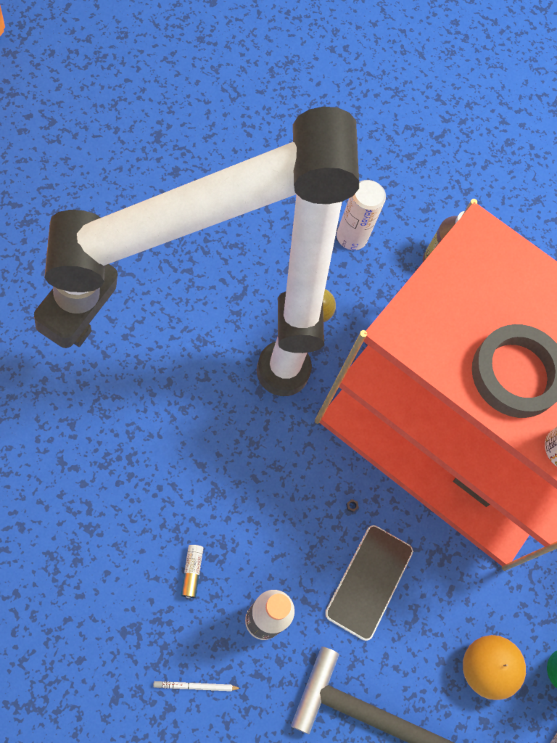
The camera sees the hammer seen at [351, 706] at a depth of 3.9 feet.
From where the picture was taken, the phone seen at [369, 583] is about 4.2 feet away.
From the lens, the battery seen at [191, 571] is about 4.0 feet away.
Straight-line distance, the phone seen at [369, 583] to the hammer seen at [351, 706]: 0.6 feet.
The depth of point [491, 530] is 4.3 feet.
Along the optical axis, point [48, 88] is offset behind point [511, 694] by 1.1 feet.
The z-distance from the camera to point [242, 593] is 4.1 feet.
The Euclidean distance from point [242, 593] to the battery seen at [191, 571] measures 0.3 feet.
